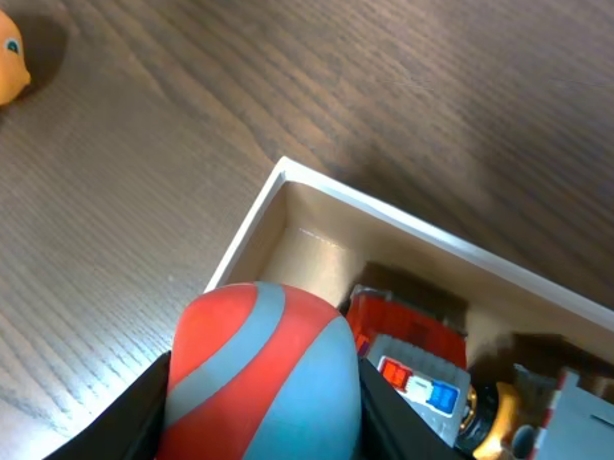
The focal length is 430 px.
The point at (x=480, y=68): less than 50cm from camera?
yes

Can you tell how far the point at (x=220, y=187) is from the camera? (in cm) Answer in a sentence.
The point at (x=220, y=187) lies at roughly 24.5cm from the camera.

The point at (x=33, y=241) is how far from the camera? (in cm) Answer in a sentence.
The range from the camera to the point at (x=33, y=241) is 23.5cm.

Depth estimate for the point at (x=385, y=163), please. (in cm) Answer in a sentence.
Relative to the camera, the point at (x=385, y=163) sits at a depth of 25.1cm.

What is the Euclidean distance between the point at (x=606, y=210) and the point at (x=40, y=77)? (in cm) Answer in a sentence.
The distance of the point at (x=606, y=210) from the point at (x=40, y=77) is about 34.0cm.

